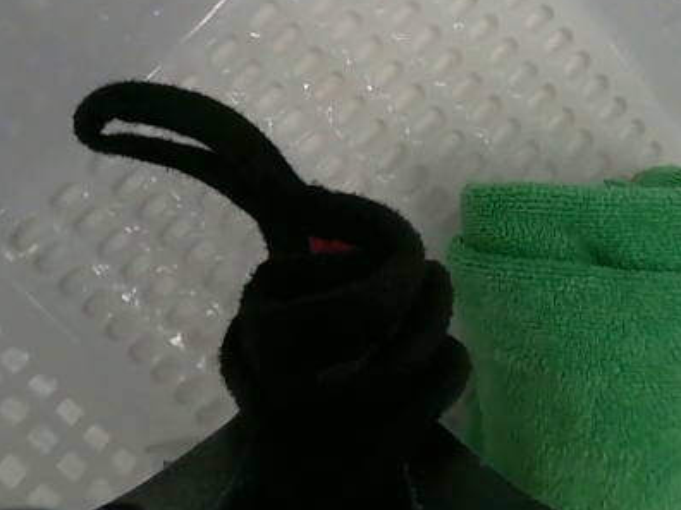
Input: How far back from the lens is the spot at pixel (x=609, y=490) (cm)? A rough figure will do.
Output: 15 centimetres
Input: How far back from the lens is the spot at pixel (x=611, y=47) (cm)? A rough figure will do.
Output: 20 centimetres
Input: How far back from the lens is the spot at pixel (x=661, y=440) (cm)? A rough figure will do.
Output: 15 centimetres
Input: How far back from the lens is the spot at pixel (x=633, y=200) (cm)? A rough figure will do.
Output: 14 centimetres
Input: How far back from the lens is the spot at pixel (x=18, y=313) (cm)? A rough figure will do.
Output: 21 centimetres
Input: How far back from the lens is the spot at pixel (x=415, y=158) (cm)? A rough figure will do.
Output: 20 centimetres
